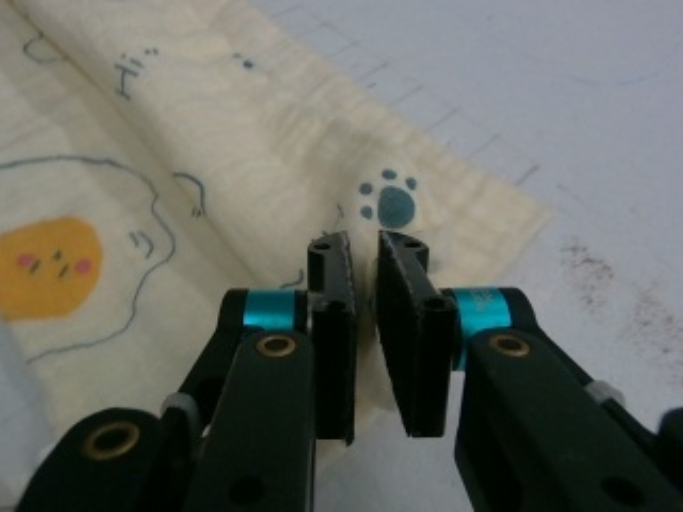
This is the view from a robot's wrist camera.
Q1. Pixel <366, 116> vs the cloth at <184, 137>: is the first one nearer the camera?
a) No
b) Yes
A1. a) No

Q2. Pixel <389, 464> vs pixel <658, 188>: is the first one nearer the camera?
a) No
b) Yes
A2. b) Yes

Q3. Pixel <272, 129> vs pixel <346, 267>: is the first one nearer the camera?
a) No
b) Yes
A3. a) No

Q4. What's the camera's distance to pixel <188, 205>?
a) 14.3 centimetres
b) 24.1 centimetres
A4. a) 14.3 centimetres

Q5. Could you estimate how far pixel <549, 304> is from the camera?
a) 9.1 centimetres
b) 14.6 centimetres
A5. b) 14.6 centimetres

